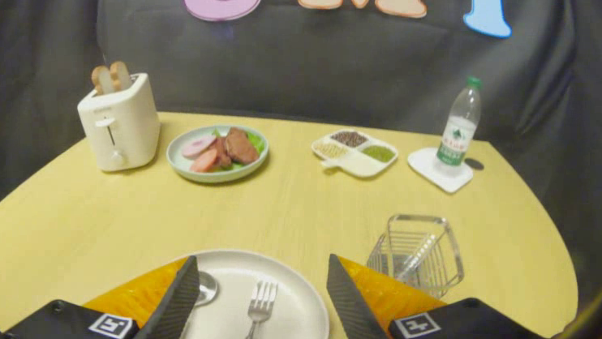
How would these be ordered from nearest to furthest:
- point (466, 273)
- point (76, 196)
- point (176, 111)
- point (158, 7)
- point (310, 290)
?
point (310, 290), point (466, 273), point (76, 196), point (158, 7), point (176, 111)

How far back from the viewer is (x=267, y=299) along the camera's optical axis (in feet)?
0.867

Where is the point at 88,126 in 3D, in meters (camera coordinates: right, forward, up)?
(-0.397, 0.378, 0.090)

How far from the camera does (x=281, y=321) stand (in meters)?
0.241

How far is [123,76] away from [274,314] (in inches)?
22.80

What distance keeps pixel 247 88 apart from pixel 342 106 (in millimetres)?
285

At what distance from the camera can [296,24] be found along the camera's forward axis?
1.985 ft

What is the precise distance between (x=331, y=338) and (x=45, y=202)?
1.883ft

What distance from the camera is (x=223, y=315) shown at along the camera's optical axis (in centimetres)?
24.1

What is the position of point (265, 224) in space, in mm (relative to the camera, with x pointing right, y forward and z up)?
(-52, 390, -95)

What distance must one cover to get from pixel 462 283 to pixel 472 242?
0.095 meters

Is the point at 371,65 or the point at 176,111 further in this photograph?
the point at 176,111

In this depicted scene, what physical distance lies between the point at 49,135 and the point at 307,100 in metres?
0.885

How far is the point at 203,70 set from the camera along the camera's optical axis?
2.347ft

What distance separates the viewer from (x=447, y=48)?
22.43 inches

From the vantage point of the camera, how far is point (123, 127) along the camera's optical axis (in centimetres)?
41.3

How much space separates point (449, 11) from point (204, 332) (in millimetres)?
891

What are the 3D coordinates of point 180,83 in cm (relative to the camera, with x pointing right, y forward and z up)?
(-38.2, 75.0, 31.8)

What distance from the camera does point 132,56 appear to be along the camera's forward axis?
698mm

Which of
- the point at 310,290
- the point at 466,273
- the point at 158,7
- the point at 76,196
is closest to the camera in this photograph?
the point at 310,290

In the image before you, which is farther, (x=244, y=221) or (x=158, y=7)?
(x=158, y=7)

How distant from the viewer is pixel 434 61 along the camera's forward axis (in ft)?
1.974

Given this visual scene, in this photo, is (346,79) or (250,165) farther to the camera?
(346,79)
